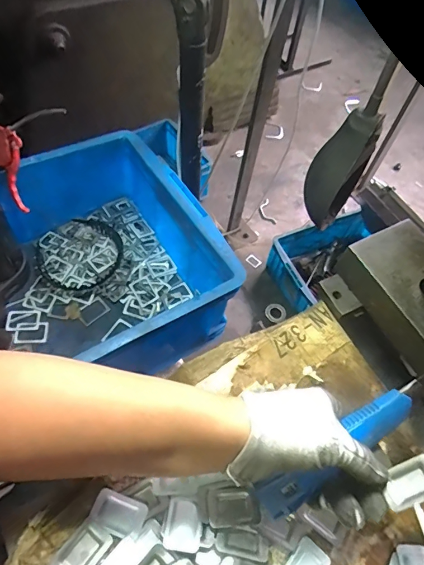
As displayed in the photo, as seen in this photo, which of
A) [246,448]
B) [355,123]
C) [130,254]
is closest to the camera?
[246,448]

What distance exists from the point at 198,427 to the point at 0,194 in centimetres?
52.4

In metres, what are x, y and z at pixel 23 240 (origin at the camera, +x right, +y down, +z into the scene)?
(-0.335, -0.075, 0.722)

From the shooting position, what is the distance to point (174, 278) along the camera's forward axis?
718mm

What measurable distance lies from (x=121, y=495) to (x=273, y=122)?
1.84 meters

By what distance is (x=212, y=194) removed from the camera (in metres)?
1.57

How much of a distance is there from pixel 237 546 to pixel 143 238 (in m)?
0.54

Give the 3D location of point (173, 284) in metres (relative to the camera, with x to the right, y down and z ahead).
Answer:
(-0.067, 0.003, 0.712)

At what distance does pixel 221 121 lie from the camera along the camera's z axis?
5.667ft

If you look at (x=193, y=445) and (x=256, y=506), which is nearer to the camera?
(x=193, y=445)

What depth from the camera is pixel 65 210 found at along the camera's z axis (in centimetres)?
73.0

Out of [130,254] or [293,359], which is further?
[130,254]

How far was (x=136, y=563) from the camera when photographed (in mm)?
293

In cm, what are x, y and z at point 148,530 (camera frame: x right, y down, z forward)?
(-4.8, 18.7, 30.6)

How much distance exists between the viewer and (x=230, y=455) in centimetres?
25.8

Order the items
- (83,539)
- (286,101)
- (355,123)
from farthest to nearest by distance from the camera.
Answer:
(286,101), (355,123), (83,539)

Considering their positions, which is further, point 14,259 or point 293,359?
point 14,259

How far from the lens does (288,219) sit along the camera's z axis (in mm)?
1571

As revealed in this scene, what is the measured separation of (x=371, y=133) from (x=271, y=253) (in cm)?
87.7

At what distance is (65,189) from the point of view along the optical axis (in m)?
0.69

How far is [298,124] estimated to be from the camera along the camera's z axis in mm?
2021

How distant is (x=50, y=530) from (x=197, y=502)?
10.9 cm

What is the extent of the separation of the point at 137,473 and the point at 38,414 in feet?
0.25
